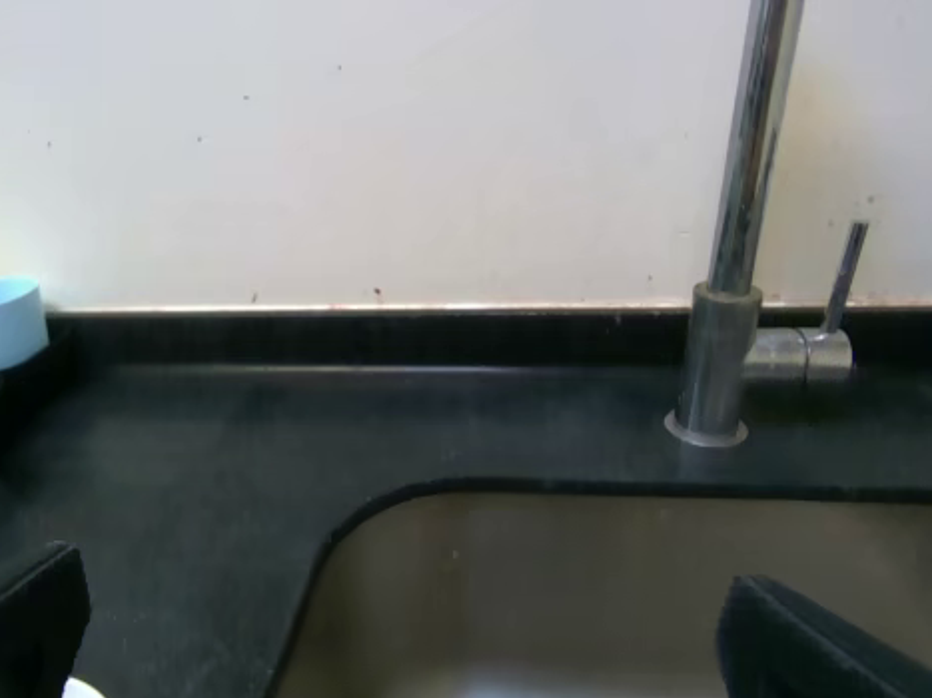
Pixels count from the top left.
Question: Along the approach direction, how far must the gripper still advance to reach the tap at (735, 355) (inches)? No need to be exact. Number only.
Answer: 10

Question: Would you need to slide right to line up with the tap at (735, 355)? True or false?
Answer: true

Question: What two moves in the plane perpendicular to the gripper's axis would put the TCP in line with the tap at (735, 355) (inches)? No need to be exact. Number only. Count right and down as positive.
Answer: [7, 4]

